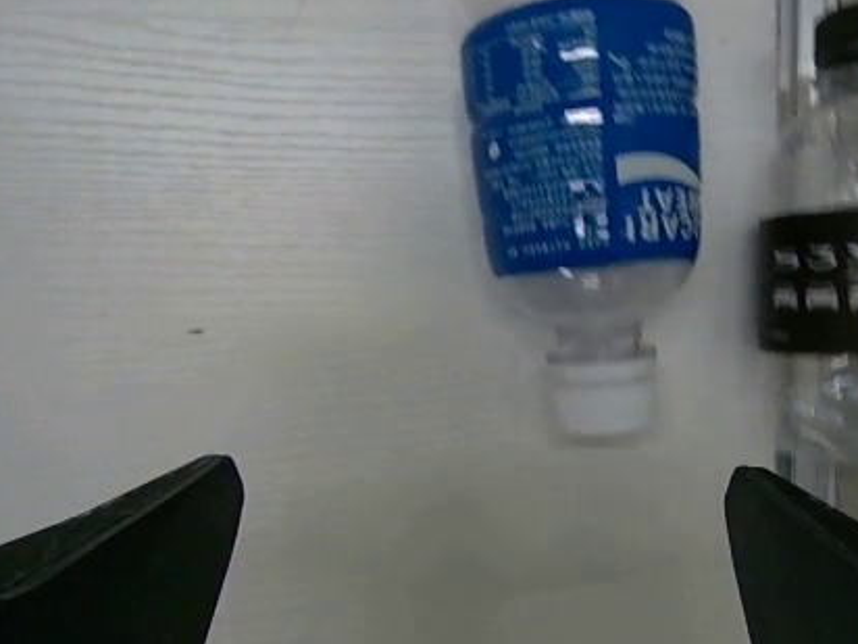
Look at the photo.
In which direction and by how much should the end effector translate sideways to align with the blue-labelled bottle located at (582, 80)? 1 inch right
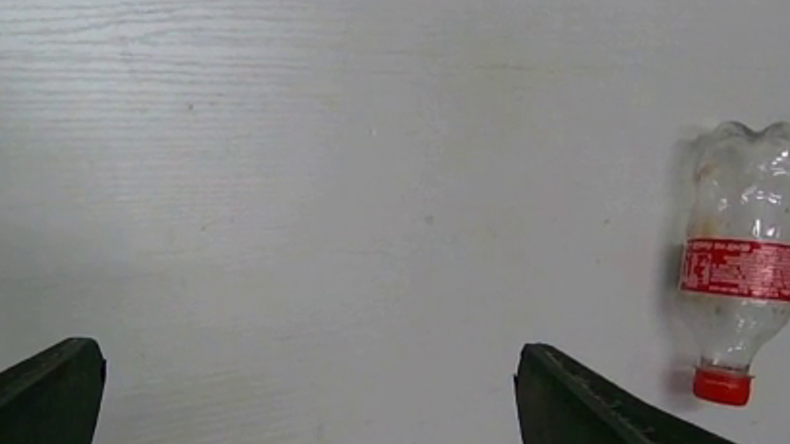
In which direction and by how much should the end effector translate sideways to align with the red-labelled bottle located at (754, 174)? 9 inches right
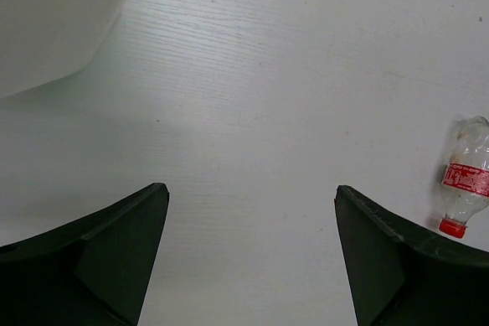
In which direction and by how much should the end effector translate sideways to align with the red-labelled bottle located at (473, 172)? 11 inches right
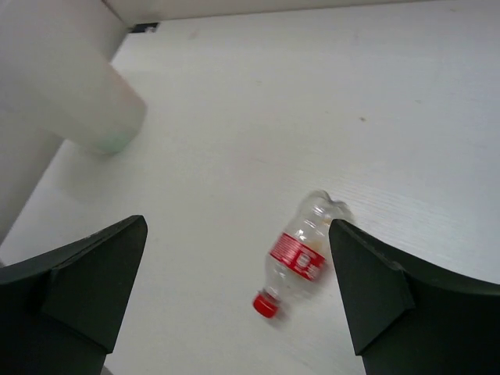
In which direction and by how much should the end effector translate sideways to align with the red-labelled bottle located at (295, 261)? 2 inches right
